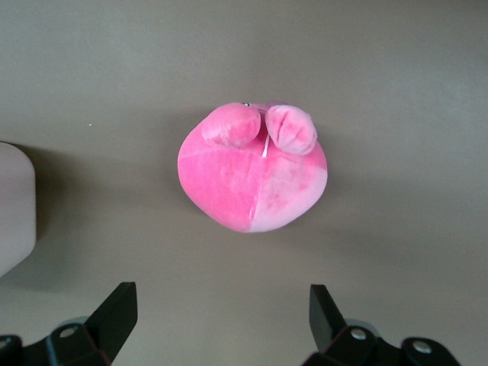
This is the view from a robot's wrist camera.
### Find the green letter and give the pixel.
Not in view.

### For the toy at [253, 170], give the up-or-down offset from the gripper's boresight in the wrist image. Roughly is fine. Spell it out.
Up: fifty-seven millimetres.

